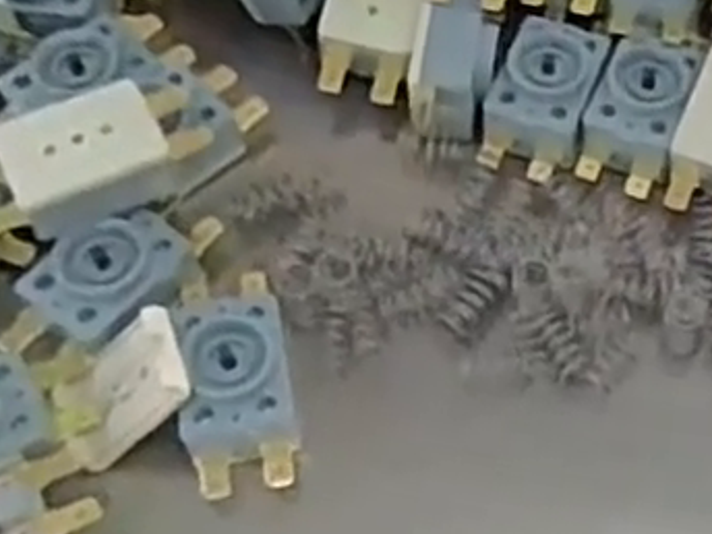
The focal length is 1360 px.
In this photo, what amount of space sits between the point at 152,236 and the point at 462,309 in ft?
0.265

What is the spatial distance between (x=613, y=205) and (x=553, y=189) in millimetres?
17

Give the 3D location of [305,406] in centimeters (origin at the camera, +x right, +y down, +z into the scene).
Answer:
(-1.2, 3.5, 35.1)

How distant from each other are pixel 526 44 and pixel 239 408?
0.131m

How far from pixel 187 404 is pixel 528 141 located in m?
0.117

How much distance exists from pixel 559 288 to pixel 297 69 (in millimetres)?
109

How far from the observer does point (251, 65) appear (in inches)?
16.30

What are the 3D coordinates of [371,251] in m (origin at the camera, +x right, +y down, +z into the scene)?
(0.005, -0.004, 0.368)

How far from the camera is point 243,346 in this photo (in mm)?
338

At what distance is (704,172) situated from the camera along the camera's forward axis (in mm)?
364

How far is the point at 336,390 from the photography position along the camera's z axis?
353 mm

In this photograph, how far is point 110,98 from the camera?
36.1 cm

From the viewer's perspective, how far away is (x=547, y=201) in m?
0.373

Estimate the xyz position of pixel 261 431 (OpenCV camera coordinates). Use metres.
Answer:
(-0.022, 0.040, 0.336)

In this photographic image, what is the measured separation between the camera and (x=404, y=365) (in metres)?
0.355

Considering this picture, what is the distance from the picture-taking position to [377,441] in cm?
34.8

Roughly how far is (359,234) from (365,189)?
0.018 meters

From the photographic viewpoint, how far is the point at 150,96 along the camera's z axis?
1.205 ft
